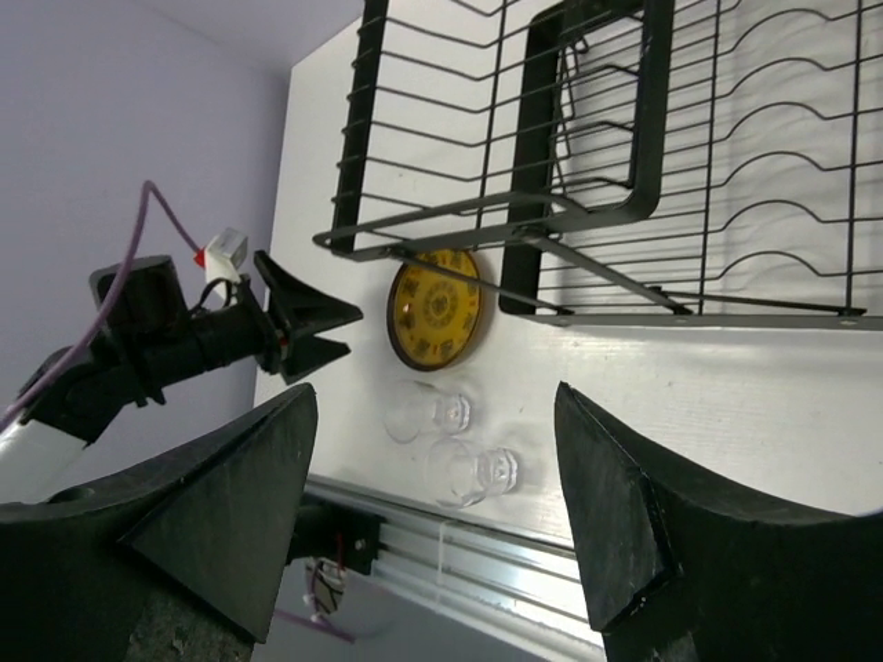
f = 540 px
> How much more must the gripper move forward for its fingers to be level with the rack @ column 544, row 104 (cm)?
Estimated 39.9 centimeters.
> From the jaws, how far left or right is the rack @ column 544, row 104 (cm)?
Around 8.7 centimeters right.
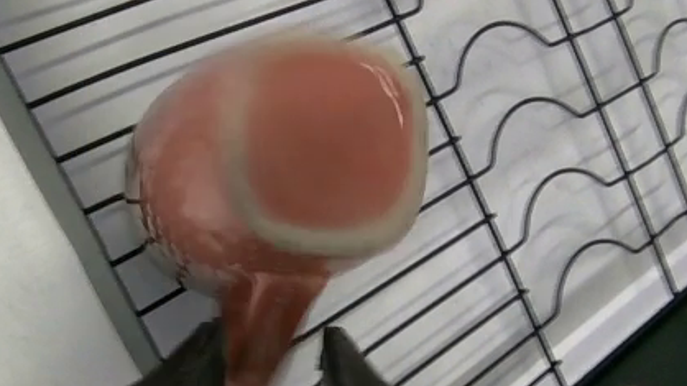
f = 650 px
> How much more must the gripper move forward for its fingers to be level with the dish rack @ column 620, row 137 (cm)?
Estimated 16.2 centimeters.
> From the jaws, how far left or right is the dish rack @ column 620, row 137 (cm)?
Around 15.8 centimeters right.
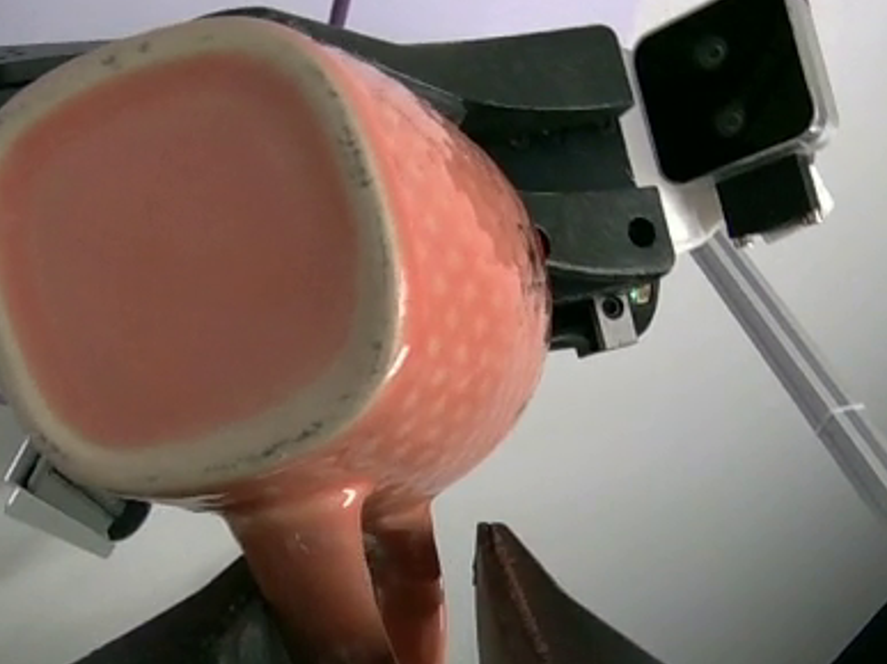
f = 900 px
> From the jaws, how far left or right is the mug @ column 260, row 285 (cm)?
Around 1.0 centimeters left.
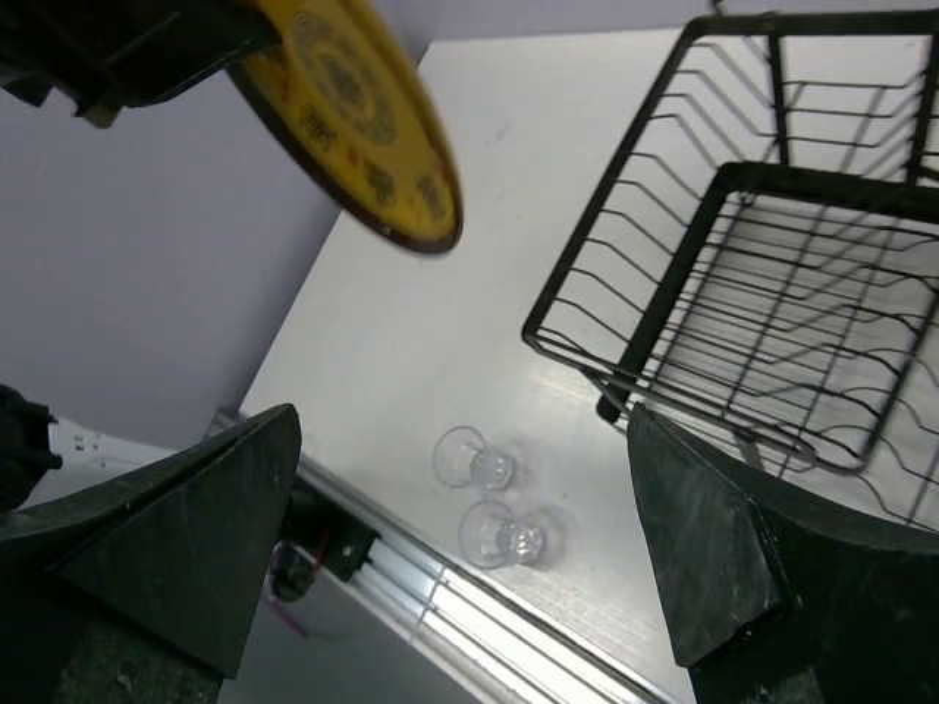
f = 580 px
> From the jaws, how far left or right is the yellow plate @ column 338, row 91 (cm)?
Around 5.5 centimeters left.
